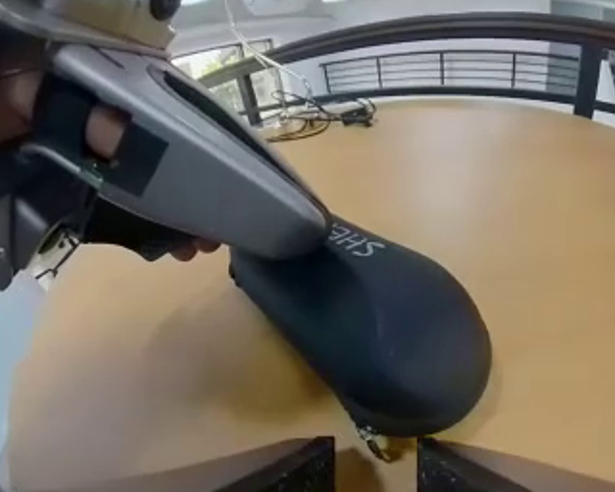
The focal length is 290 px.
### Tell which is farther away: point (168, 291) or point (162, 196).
point (168, 291)

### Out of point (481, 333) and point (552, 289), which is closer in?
point (481, 333)

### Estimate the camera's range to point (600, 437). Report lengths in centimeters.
6.3

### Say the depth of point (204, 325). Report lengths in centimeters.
19.3

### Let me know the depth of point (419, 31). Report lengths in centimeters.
77.9

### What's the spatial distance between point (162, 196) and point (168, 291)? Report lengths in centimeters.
17.9

